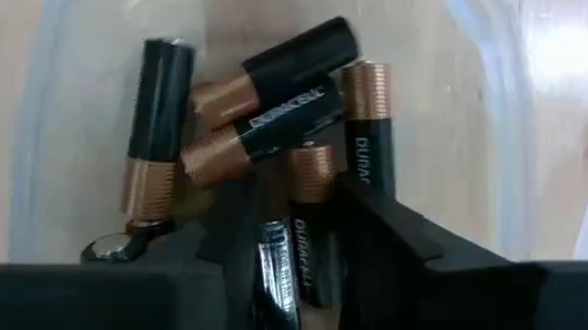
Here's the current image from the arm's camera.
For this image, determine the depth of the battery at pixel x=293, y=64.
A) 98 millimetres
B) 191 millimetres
A) 98 millimetres
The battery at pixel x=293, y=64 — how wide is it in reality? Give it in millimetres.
14 millimetres
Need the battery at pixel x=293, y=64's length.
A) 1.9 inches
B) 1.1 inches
A) 1.9 inches
